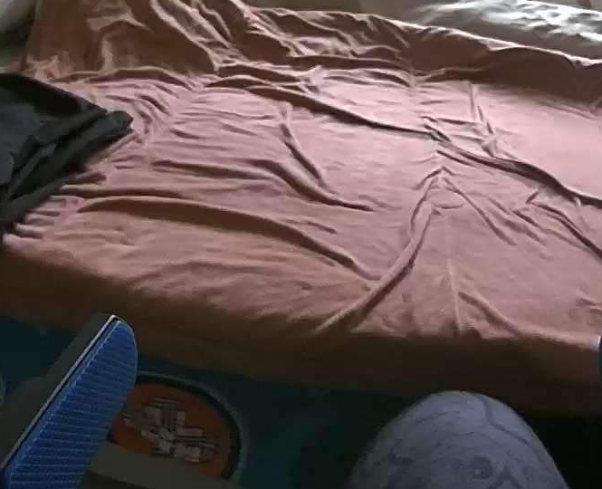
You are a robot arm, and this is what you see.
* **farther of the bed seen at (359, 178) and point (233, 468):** The bed seen at (359, 178).
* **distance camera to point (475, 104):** 39 inches.
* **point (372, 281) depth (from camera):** 20 inches.
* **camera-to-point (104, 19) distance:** 40 inches.
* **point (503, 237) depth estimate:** 23 inches.
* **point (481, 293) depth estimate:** 19 inches.
